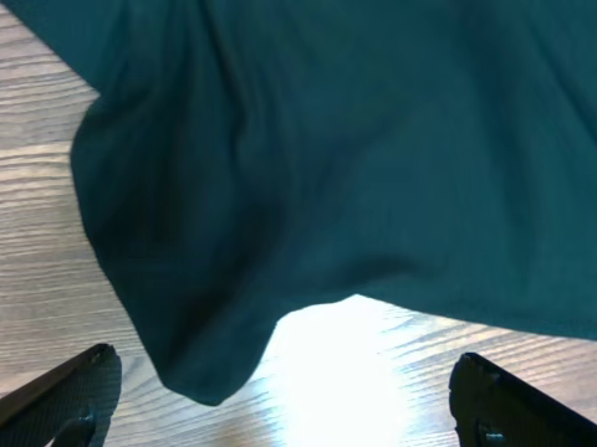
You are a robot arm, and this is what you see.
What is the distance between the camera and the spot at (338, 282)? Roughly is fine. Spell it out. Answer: Two hundred ninety millimetres
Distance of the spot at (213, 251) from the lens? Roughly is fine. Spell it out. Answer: Two hundred sixty-eight millimetres
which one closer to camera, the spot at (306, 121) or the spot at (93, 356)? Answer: The spot at (93, 356)
